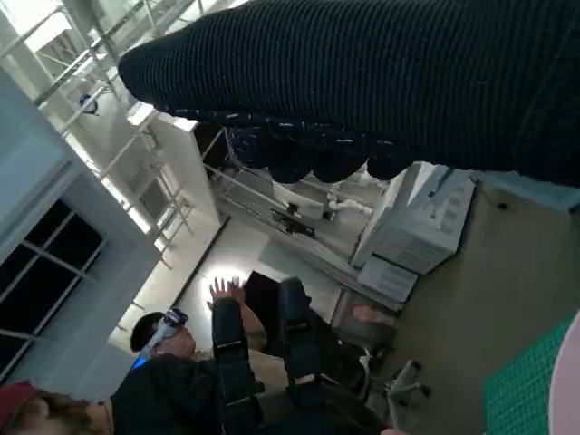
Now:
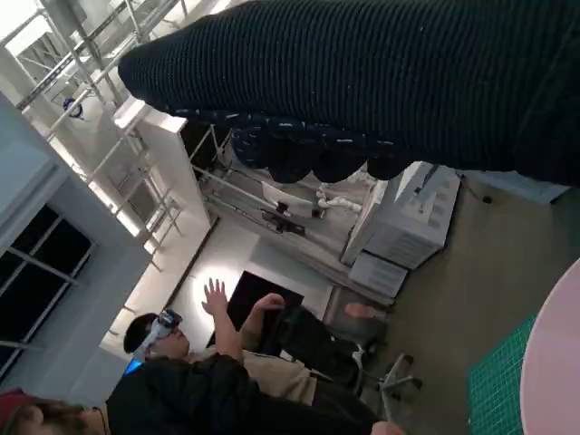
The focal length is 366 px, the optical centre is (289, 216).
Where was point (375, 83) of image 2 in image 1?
on the gripper
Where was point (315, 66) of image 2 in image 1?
moved
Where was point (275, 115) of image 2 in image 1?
on the gripper
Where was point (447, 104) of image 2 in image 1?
on the gripper
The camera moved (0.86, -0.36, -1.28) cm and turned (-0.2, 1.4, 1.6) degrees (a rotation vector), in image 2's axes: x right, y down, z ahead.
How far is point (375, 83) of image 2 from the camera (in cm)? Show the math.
Match in image 1: it moves with the camera, so can't triangulate
Depth by eye ~ 7.5 cm
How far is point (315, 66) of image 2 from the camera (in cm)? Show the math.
Match in image 1: it moved, so can't triangulate
Depth by eye ~ 7.8 cm
